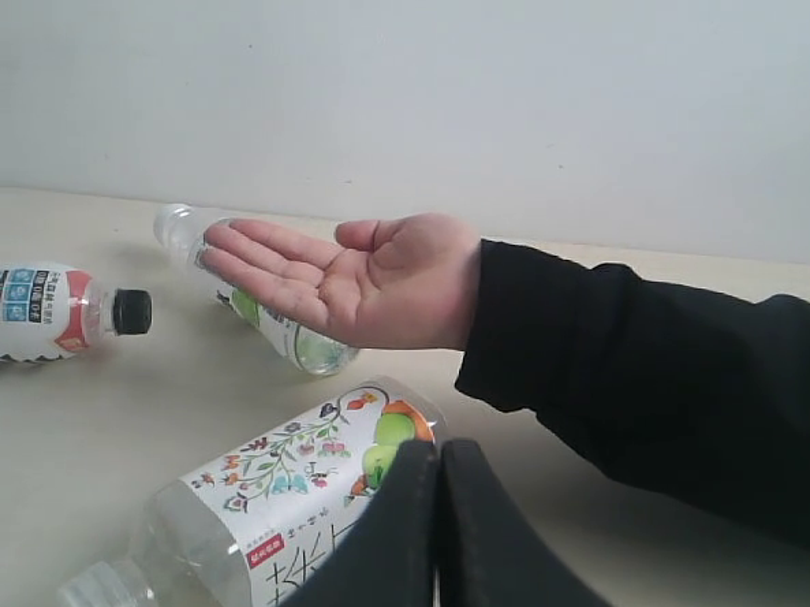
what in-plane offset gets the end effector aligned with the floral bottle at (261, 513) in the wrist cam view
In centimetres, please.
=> left 6 centimetres, down 9 centimetres
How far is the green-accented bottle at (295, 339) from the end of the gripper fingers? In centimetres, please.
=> about 31 centimetres
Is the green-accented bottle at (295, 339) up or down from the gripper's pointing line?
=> down
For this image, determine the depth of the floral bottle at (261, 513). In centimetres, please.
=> about 25 centimetres
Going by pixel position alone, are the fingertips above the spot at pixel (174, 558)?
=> yes
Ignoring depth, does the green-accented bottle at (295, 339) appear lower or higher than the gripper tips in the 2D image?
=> higher
